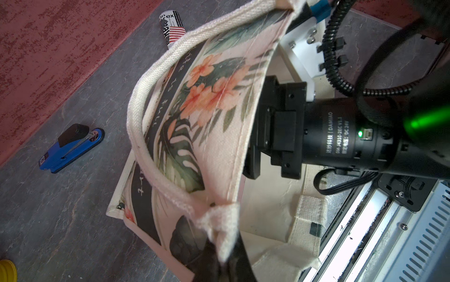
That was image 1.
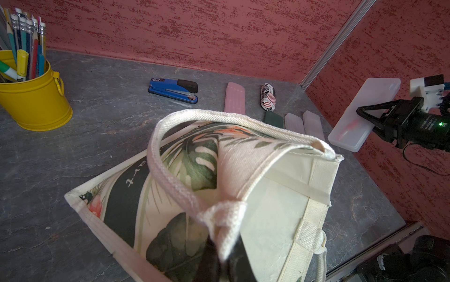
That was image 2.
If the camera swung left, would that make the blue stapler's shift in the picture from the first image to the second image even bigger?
Yes.
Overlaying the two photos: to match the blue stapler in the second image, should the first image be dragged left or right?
Right.
